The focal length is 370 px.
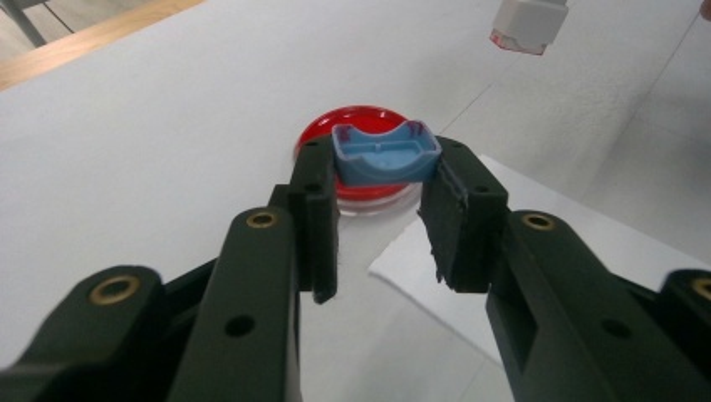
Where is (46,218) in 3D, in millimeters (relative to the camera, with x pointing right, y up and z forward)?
(-180, -10, 209)

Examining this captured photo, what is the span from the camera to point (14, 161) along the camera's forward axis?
0.783ft

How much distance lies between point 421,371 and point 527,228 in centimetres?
10.8

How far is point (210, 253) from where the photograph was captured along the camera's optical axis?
0.631 ft

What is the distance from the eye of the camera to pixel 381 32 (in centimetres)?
32.4

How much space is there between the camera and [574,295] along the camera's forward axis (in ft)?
0.18

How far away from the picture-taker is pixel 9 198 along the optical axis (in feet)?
0.72

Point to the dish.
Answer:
[324,126]

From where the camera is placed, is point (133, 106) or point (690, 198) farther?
point (133, 106)

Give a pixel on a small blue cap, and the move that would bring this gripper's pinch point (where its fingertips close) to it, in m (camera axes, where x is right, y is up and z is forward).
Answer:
(386, 154), offset (0.003, 0.007, -0.020)

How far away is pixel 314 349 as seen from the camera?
161mm

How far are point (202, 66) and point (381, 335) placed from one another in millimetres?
261

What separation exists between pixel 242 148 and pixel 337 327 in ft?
0.45

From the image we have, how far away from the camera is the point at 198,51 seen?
316mm

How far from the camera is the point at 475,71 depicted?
28.5 centimetres

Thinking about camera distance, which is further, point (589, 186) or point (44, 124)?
point (44, 124)

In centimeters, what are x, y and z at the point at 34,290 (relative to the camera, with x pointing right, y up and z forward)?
(-16.2, -4.5, 18.2)

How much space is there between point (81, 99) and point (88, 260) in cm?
15.6

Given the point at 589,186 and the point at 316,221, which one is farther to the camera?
the point at 589,186
